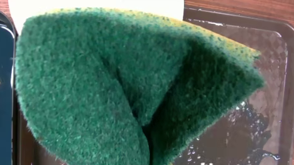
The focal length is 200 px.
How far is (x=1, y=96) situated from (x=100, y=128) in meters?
0.209

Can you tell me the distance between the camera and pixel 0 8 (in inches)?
8.49

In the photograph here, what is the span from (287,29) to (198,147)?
0.235 m

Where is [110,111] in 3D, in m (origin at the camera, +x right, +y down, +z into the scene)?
(-0.013, 0.010, 0.071)

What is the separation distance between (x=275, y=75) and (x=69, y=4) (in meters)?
0.330

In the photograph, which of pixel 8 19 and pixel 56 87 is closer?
pixel 56 87

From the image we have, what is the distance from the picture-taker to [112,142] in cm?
7.0

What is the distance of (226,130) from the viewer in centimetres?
31.8

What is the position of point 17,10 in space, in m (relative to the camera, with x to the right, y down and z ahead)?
(-0.125, -0.069, 0.189)

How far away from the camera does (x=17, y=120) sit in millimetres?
222

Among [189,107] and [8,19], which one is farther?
[8,19]

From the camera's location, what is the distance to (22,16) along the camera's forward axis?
0.634 ft

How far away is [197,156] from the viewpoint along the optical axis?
304 millimetres

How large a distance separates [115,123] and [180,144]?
0.078ft

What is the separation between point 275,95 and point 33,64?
1.233 ft

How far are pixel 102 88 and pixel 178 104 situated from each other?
2.8 centimetres

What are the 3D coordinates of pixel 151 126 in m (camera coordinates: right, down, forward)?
(0.002, 0.017, 0.081)

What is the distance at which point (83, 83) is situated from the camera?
0.227 feet

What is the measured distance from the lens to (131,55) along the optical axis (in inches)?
2.87

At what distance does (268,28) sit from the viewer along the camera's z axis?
32.9cm
